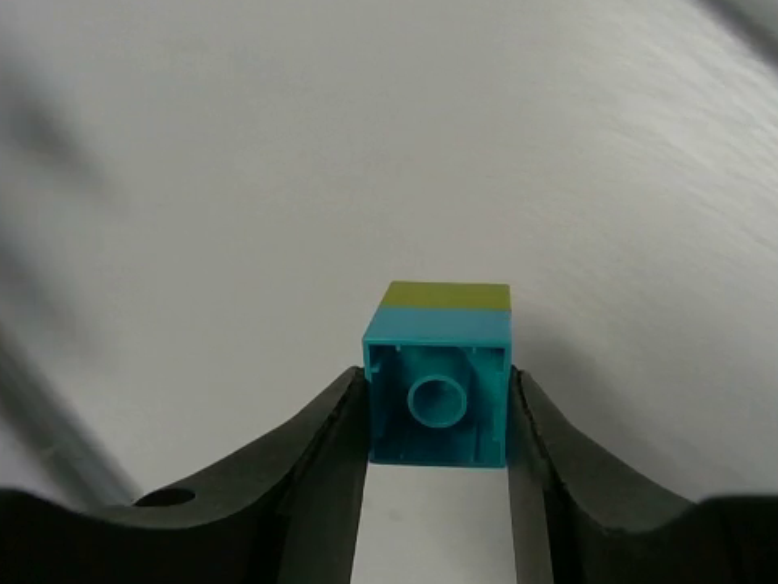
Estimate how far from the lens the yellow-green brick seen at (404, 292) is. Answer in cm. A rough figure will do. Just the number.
16
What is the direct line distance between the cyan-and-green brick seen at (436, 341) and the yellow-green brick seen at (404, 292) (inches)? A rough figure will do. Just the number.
1
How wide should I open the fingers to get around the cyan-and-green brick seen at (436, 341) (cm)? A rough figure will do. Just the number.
3
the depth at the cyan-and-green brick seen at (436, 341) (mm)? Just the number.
131
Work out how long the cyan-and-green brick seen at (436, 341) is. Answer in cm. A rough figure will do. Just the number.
4
